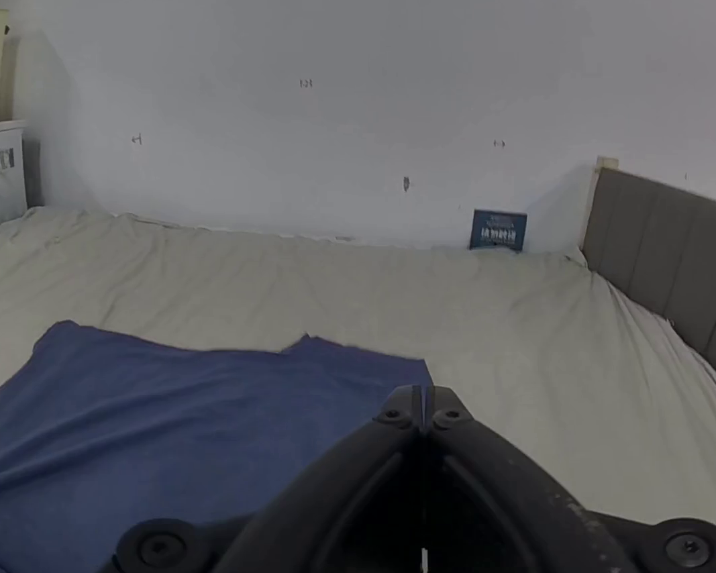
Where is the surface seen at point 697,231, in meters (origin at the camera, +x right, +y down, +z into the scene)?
(0.630, -0.080, 0.512)

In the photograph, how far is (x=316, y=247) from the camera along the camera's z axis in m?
1.071

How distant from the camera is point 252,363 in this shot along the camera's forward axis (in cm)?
56.7

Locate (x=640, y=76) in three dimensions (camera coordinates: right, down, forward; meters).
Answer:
(0.908, -0.670, 0.864)

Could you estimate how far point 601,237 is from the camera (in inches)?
35.62

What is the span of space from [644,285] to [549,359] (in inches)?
13.63

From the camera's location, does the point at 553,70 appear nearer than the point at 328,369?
No

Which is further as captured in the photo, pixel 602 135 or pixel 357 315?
pixel 602 135

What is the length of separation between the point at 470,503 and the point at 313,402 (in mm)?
458

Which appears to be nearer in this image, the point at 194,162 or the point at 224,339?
the point at 224,339

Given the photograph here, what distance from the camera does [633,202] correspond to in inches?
29.59

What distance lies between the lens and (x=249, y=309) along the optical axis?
71.2cm

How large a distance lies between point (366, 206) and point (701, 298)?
3.094ft

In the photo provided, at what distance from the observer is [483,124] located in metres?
1.023

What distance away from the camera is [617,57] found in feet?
2.808

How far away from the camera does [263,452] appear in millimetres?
425

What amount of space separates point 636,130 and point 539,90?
15.04 inches

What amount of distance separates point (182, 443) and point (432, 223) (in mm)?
957

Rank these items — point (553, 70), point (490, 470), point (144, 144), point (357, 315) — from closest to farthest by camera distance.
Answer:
point (490, 470)
point (357, 315)
point (553, 70)
point (144, 144)

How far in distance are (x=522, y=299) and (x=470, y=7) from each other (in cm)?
86.3

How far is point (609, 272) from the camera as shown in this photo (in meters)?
0.840

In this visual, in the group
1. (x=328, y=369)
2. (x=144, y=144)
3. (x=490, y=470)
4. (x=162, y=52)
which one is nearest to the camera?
(x=490, y=470)

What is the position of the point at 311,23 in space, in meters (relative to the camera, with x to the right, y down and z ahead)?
(-0.175, -0.772, 0.960)
